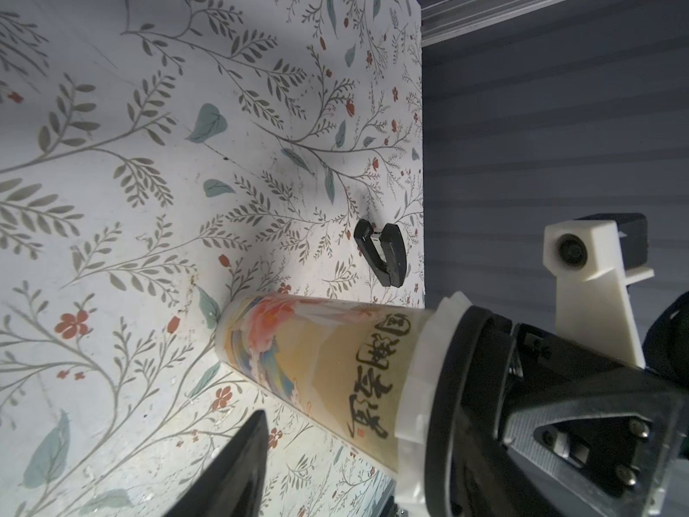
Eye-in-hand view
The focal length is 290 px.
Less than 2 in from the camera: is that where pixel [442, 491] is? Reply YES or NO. NO
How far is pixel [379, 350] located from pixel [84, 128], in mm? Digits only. 175
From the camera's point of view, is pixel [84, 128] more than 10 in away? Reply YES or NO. NO
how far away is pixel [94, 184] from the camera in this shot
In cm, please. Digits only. 15.4
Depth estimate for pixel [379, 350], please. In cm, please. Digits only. 12.8
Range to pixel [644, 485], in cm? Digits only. 10.7
